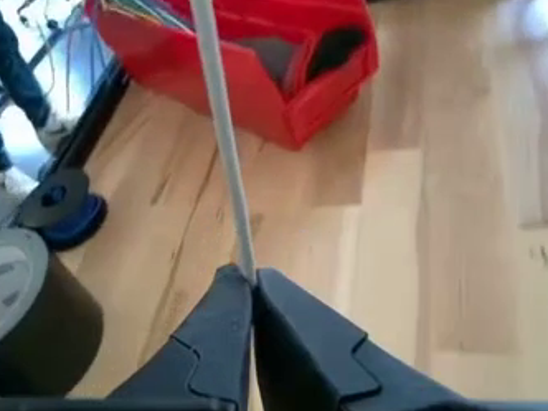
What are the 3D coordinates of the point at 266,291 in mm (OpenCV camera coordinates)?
(-2, 15, 94)

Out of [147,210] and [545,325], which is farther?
[147,210]

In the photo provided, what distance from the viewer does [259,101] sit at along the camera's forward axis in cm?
42.2

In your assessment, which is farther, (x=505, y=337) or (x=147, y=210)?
(x=147, y=210)

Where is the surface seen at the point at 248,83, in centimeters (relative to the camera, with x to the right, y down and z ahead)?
(-2.1, -9.4, 41.5)

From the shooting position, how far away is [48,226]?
416 millimetres

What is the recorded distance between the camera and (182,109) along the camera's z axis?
0.52m

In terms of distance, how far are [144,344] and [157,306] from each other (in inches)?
1.14

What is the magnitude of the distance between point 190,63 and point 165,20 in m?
0.04

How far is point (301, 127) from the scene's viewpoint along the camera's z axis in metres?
0.42

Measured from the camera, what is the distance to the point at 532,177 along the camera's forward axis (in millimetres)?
358

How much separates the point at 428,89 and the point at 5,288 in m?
0.34

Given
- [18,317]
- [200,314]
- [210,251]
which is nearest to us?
[200,314]

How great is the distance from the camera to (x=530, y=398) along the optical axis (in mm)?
270

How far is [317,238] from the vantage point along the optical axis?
0.37 m

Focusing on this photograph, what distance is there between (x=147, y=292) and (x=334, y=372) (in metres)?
0.32

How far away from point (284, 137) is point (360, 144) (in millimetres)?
58

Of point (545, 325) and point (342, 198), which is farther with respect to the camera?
point (342, 198)

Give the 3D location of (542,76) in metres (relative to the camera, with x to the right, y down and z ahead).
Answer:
(0.193, -0.094, 0.421)

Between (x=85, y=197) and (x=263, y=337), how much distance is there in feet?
1.23

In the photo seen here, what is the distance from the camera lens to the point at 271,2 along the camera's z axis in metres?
0.48

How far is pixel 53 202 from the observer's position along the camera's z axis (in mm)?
433

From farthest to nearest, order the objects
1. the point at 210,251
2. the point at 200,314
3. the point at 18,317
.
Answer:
the point at 210,251 → the point at 18,317 → the point at 200,314
